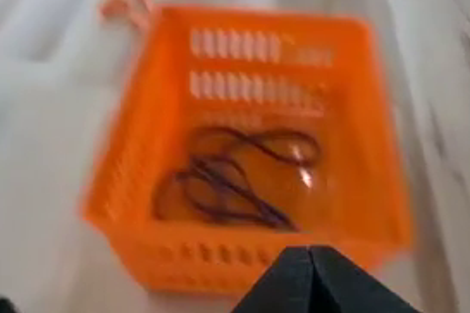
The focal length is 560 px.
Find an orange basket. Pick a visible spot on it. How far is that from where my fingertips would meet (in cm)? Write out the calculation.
Where the fingertips would meet: pixel (313, 274), depth ~ 11.0 cm
Orange basket: pixel (245, 71), depth ~ 30.4 cm
Ahead = object depth - fingertip depth = 30.4 - 11.0 = 19.4 cm
Right of the fingertips ~ -1.9 cm
Down from the fingertips ~ -7.7 cm
Total distance = sqrt(ahead**2 + right**2 + down**2) = sqrt(19.4**2 + (-1.9)**2 + (-7.7)**2) = 21.0 cm
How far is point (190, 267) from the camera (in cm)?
20.8
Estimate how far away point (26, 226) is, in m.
0.251
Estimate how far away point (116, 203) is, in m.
0.210
